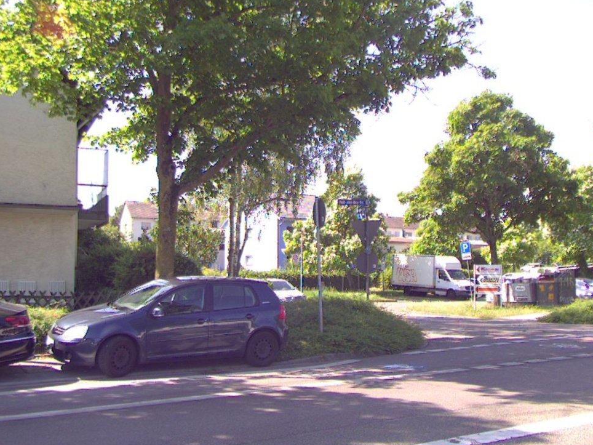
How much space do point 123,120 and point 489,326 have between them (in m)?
11.4

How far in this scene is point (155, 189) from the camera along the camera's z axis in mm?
12896

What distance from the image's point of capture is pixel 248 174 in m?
19.4

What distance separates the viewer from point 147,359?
997cm

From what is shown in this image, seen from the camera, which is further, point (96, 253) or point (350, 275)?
point (350, 275)

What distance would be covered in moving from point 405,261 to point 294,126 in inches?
1507

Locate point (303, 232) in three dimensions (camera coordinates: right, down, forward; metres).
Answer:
(0.46, 0.81, 46.39)

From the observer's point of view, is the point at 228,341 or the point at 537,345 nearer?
the point at 228,341

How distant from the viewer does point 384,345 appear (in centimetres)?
1264

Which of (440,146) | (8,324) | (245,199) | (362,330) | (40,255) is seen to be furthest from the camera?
(440,146)

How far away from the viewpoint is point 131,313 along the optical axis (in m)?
9.16

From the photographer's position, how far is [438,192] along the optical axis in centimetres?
2987

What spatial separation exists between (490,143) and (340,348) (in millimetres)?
17590

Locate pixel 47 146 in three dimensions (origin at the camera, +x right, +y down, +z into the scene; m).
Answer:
(-7.47, -2.21, 17.78)

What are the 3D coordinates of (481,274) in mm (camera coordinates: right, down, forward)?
(8144, 2237, 27423)

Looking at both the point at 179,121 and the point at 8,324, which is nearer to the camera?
the point at 8,324

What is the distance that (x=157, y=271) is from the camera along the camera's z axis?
12797mm

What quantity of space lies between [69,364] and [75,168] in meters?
11.0

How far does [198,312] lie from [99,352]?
174 centimetres

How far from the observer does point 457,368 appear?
9.50 meters

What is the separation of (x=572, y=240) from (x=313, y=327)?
187 ft

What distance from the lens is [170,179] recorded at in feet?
44.8

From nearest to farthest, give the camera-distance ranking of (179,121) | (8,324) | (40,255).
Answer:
1. (8,324)
2. (179,121)
3. (40,255)
